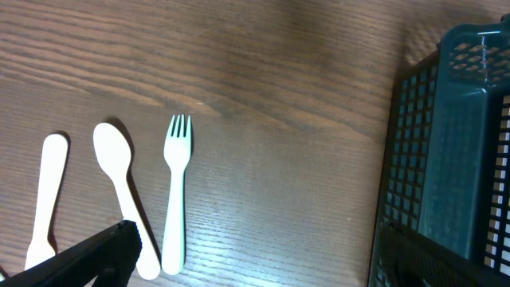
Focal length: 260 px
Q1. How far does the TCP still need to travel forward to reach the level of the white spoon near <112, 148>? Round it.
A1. I'd say 15 centimeters.

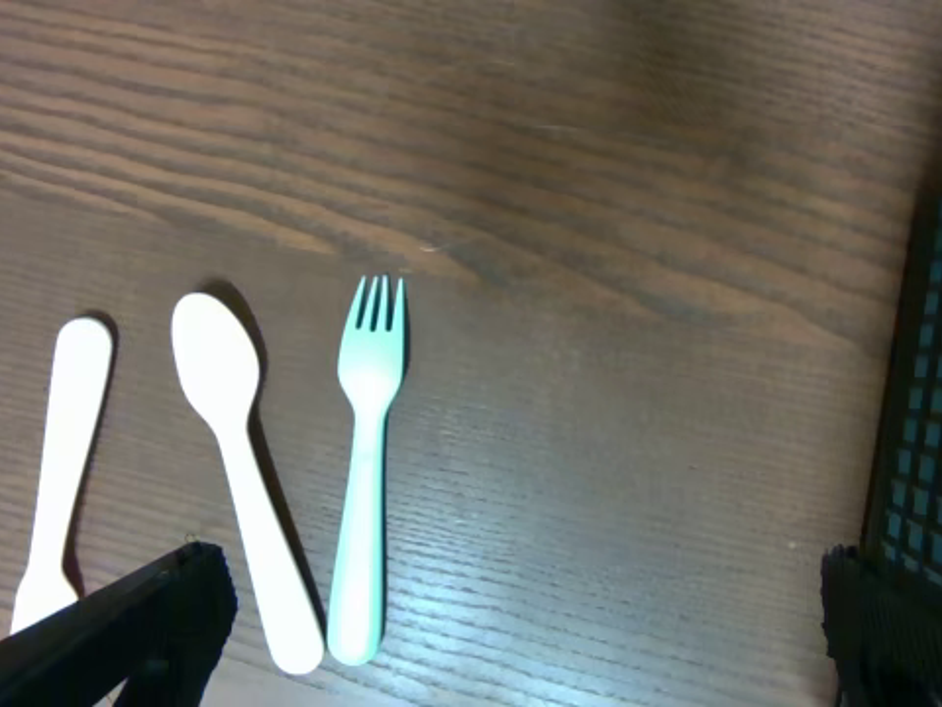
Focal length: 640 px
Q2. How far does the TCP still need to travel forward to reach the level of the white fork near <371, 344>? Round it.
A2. I'd say 16 centimeters.

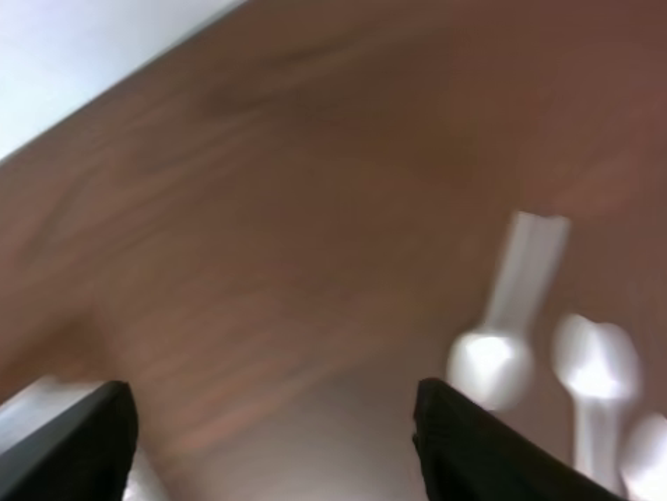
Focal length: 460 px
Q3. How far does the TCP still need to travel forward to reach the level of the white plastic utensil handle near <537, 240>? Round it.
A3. I'd say 27 centimeters.

